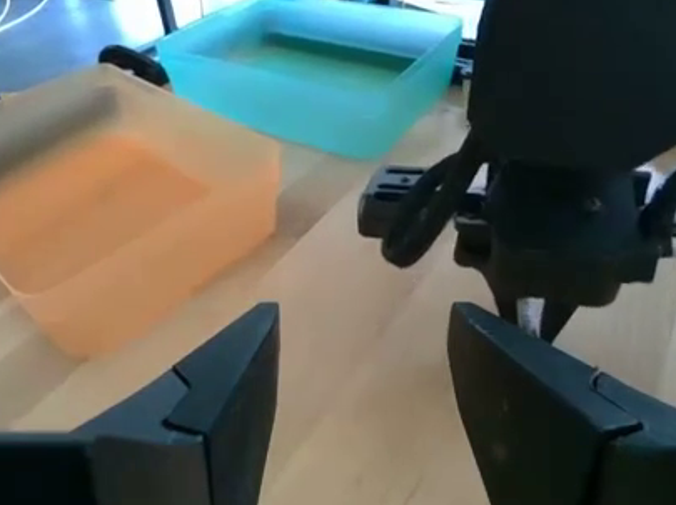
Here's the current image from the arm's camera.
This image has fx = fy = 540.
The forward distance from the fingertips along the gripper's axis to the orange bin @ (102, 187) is 14 inches.
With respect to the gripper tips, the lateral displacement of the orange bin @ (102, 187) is 8 inches to the left.
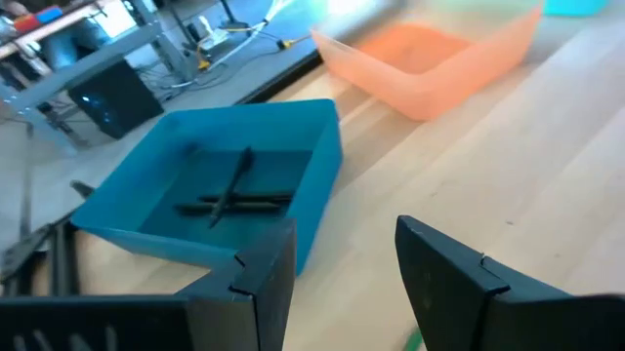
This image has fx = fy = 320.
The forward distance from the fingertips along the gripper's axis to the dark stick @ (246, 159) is 12 inches.
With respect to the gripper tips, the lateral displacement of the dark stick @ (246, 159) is 4 inches to the left.
